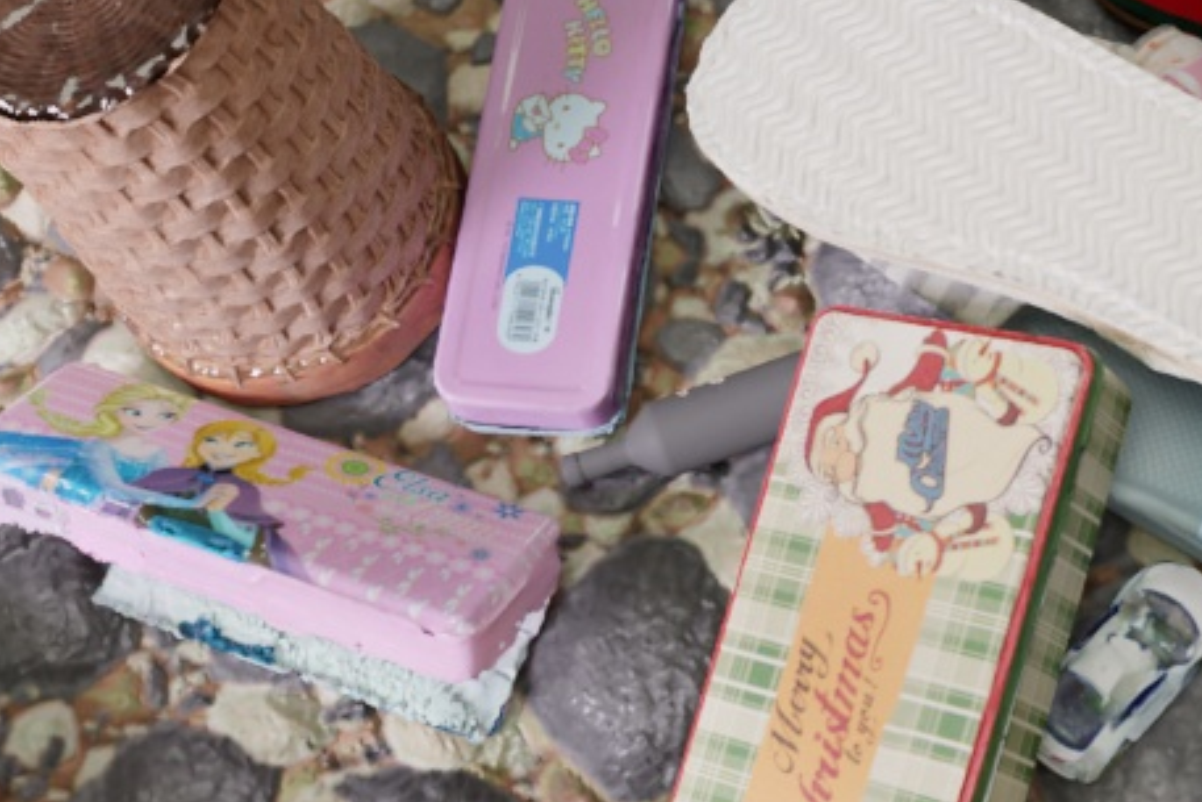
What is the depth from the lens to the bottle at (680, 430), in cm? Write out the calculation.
Opposite edges: (561, 476), (791, 394)
Physical size across the line of sight ≈ 9.2 cm
Apparent size = √((791 - 561)² + (476 - 394)²) = 244 px
Focal length ≈ 2410 px
Distance = focal length × physical size / apparent size = 2410 × 9.2 / 244 = 90.9 cm
